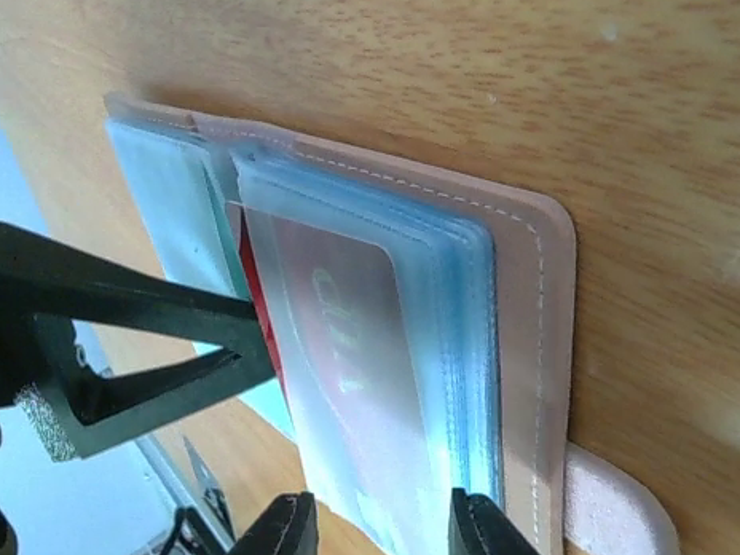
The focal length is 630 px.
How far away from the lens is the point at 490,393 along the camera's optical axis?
0.10m

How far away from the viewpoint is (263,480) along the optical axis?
0.28 metres

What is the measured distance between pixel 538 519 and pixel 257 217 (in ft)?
0.25

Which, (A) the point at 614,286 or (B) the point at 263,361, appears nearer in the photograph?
(A) the point at 614,286

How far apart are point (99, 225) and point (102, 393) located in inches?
7.01

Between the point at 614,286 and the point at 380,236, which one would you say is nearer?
the point at 614,286

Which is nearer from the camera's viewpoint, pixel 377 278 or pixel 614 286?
pixel 614 286

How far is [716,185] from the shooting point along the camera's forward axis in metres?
0.06

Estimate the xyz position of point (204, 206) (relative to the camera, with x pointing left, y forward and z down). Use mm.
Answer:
(40, 152, -17)

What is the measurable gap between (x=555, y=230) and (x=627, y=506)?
42mm

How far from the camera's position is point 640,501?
8.5 cm

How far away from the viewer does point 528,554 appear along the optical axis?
0.07 m

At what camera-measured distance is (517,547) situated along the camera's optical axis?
71 millimetres

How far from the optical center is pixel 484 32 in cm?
7.6

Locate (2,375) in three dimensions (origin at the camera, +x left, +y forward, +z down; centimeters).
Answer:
(9.1, 15.4, 2.4)

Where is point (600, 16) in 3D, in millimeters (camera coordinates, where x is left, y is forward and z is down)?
(-23, 63, -26)

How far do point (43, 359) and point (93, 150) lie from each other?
0.459ft

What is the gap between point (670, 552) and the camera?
0.277 ft

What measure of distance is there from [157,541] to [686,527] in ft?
2.83

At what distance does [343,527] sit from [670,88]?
188 millimetres

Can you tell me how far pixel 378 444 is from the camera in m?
0.13

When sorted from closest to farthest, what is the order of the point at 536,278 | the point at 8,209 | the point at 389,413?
the point at 536,278 → the point at 389,413 → the point at 8,209

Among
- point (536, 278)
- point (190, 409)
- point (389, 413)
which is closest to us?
point (536, 278)
